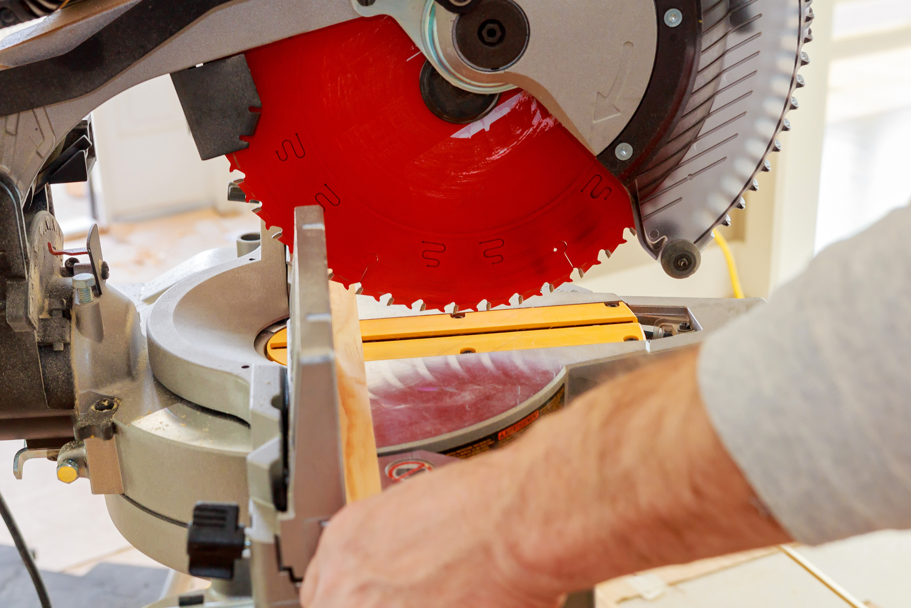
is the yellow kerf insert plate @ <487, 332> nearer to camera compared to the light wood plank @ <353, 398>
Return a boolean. False
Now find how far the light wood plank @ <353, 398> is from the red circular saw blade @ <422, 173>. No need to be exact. Around 138 mm
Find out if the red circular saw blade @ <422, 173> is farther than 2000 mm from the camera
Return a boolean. False
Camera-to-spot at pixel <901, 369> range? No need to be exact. Around 495 mm
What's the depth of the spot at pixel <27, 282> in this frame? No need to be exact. Around 756 mm
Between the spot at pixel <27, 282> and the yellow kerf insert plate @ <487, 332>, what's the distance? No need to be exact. Around 295 mm
